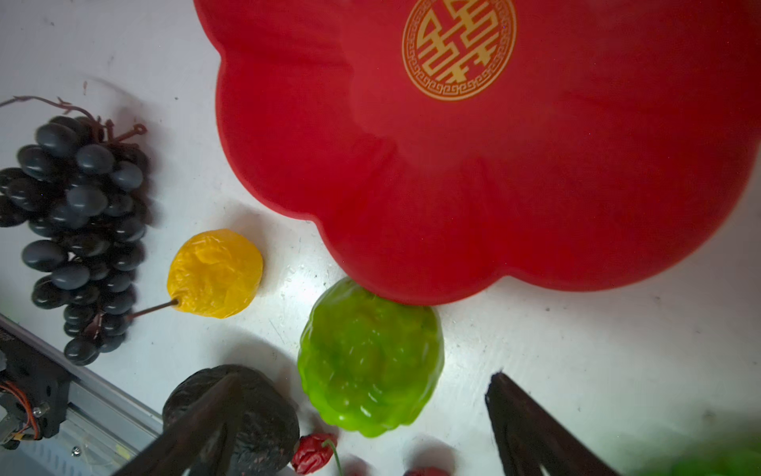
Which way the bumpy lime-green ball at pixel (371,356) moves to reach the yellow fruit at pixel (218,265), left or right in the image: left.
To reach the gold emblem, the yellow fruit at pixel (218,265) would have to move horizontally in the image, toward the right.
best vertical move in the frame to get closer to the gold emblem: up
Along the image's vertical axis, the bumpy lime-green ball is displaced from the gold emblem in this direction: down.
